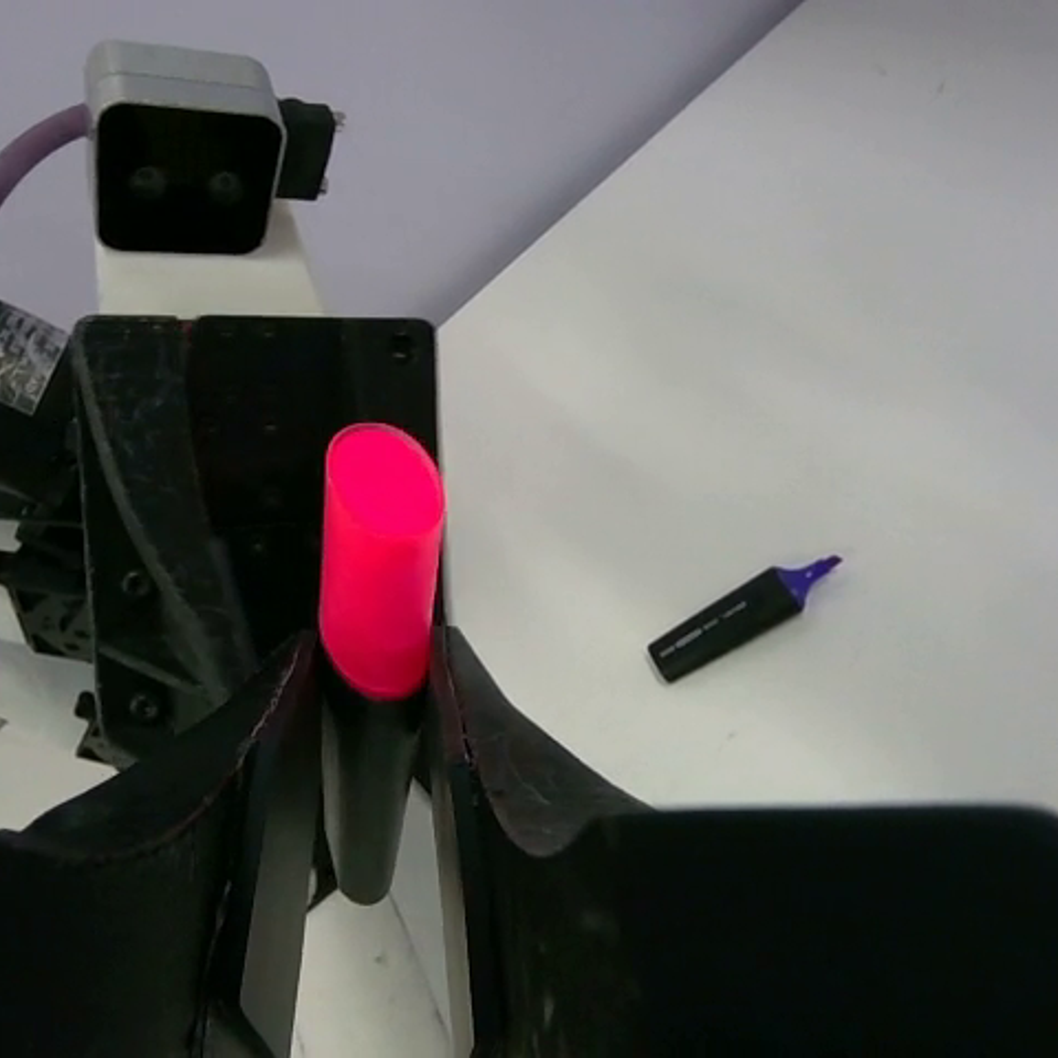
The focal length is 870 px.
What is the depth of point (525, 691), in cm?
47.2
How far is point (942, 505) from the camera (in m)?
0.399
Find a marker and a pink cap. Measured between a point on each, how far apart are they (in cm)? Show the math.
Marker: pixel (772, 596), depth ≈ 40.5 cm
Pink cap: pixel (386, 501), depth ≈ 11.7 cm
Gap in the image plane ≈ 17.6 cm
Depth gap = 40.5 − 11.7 = 28.8 cm
Distance = √(gap in the image plane² + depth gap²) = √(17.6² + 28.8²) = 33.8 cm
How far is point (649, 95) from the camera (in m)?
0.688
